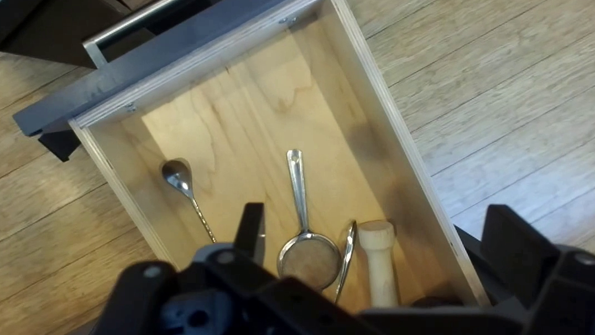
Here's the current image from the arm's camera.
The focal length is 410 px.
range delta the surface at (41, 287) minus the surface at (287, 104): 624 millimeters
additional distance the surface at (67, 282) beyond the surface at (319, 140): 618 millimeters
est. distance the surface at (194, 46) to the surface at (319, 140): 180 millimeters
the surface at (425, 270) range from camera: 483 millimeters
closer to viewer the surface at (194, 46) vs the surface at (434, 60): The surface at (194, 46)
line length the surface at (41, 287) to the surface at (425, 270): 1042 millimeters
